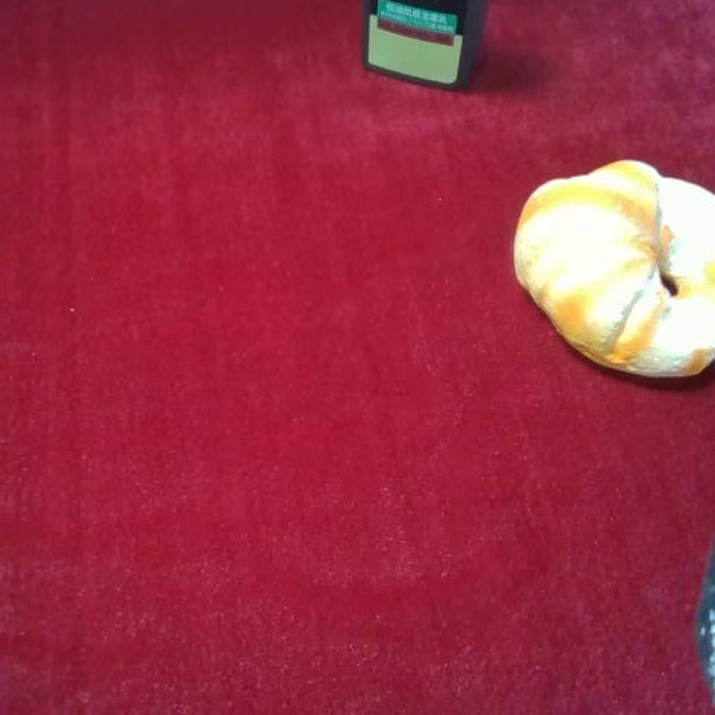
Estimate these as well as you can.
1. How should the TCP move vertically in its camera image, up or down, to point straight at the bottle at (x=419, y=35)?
up
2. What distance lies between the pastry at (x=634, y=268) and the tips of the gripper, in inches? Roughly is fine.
about 13 inches
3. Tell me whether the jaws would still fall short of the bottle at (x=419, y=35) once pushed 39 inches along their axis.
no
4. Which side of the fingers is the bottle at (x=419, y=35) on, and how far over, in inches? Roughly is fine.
3 inches right
